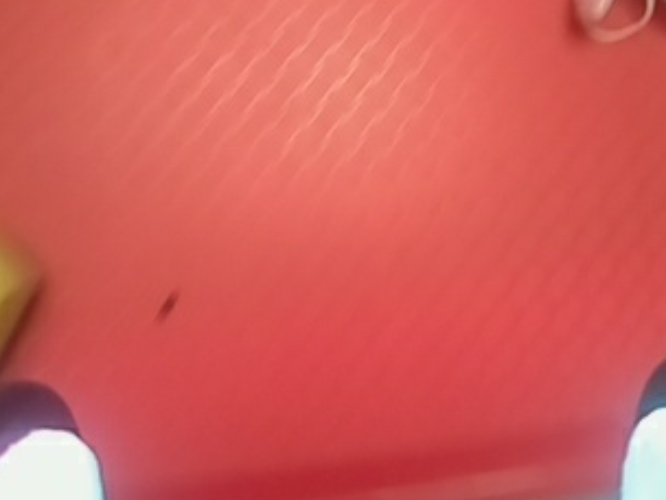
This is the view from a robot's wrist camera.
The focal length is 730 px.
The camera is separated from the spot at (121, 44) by 0.221 m.
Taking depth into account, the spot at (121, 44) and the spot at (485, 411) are 0.162 m apart.
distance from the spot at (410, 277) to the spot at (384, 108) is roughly 0.054 m
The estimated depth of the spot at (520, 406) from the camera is 0.235 m.
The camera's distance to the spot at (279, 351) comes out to 0.228 m.
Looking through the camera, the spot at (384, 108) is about 0.228 m away.
